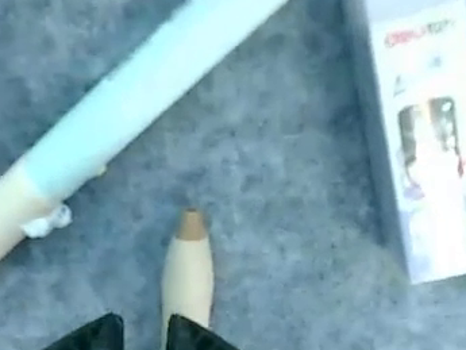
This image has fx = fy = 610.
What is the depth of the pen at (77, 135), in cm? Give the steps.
Actual span ≈ 1.2 cm
Edge pixels: (61, 118), (106, 165)
Apparent span = √((106 - 61)² + (165 - 118)²) = 65 px
Depth = focal length · actual span / apparent span = 610 · 1.2 / 65 = 11.3 cm
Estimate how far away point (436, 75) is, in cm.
10.4
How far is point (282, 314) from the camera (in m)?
0.14
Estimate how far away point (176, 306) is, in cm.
13.5
